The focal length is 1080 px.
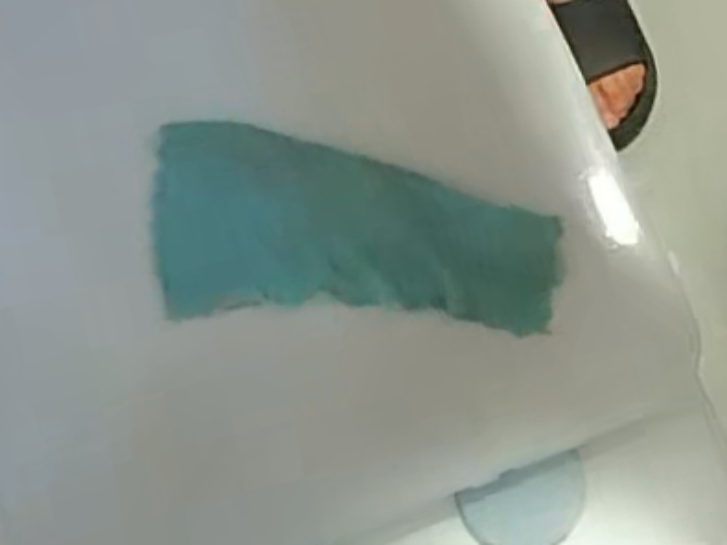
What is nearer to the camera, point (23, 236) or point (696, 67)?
point (23, 236)

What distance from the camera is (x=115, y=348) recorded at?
593 millimetres

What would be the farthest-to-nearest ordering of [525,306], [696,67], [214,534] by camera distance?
[696,67], [214,534], [525,306]

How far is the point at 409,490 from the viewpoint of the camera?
0.568 meters

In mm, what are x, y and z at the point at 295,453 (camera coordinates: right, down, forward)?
(-36, 97, 589)

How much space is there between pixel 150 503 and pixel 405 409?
0.141 meters

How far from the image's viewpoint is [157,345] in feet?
1.960

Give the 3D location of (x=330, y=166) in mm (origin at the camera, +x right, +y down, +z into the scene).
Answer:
(-17, -55, 567)

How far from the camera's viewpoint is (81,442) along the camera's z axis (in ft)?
1.913

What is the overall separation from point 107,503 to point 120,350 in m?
0.079

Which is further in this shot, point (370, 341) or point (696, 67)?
point (696, 67)

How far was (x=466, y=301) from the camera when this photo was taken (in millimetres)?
527

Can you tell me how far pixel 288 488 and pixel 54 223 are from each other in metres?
0.187

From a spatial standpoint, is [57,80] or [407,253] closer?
[407,253]

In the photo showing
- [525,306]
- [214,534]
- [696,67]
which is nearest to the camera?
[525,306]

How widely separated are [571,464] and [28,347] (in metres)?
0.286

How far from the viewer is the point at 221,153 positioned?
0.572m

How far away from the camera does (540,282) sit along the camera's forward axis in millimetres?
525

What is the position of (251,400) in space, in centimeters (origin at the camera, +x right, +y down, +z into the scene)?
(-6.0, 6.9, 59.7)

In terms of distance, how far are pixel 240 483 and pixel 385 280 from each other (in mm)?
140

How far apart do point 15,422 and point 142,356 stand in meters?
0.069

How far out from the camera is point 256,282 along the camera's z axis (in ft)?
1.787

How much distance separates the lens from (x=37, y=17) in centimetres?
60.0
